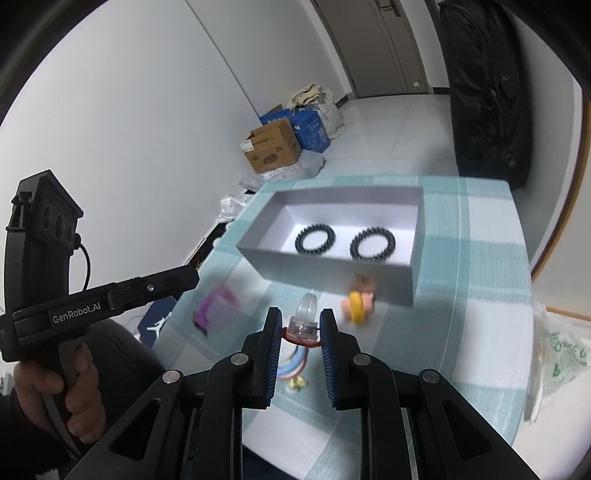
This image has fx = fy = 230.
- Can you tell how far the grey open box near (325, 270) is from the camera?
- That's 19.4 centimeters.
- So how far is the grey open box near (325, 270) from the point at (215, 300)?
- 17.5 centimeters or so.
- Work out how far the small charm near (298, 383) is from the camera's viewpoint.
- About 17.5 centimeters from the camera.
